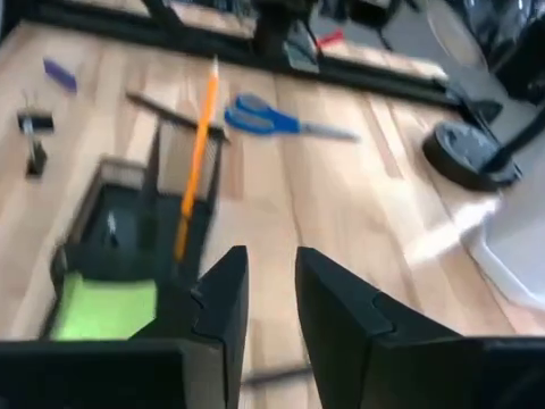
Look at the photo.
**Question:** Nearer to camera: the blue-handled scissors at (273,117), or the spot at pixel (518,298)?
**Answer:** the spot at pixel (518,298)

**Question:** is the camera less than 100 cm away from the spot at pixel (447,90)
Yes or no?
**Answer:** yes

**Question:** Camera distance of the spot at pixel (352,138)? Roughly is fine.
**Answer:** ~53 cm

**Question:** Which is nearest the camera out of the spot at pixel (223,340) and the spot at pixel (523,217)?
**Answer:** the spot at pixel (223,340)

